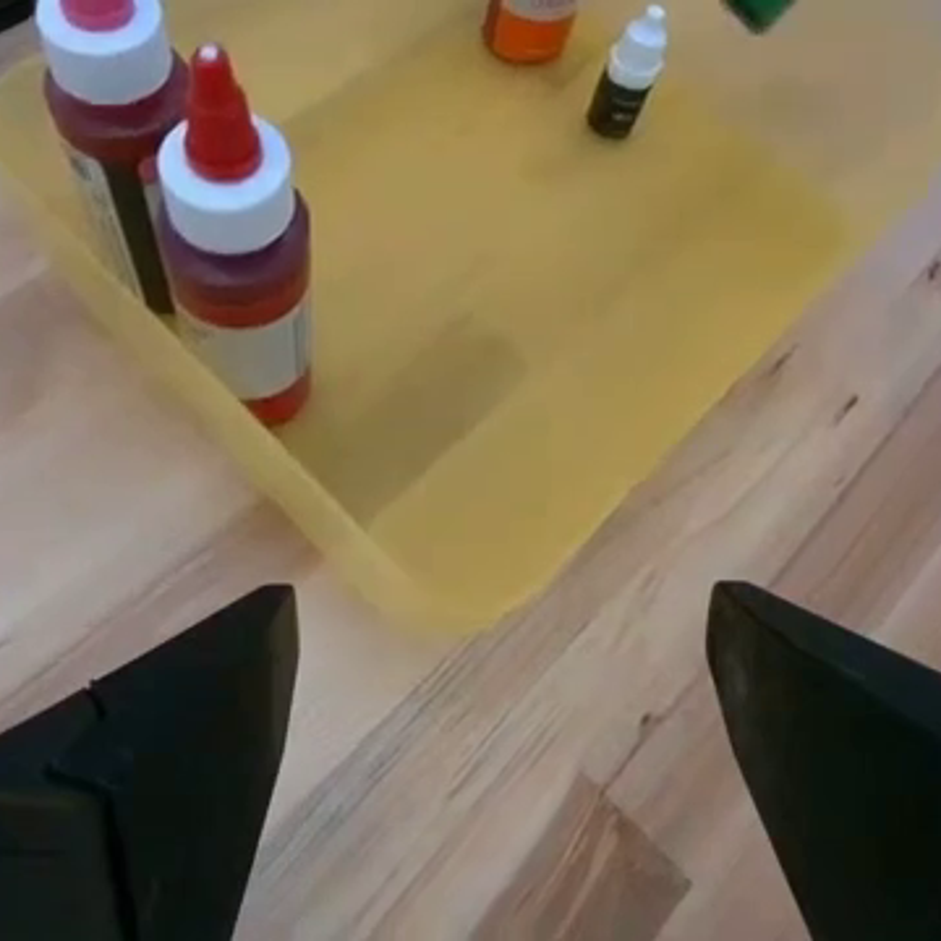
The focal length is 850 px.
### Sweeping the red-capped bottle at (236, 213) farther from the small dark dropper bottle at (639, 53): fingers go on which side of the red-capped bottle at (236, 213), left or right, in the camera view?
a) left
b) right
b)

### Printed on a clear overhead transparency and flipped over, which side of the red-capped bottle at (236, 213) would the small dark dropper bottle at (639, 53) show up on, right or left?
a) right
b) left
b)

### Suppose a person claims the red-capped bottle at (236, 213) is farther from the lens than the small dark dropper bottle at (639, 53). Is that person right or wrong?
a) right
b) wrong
b)

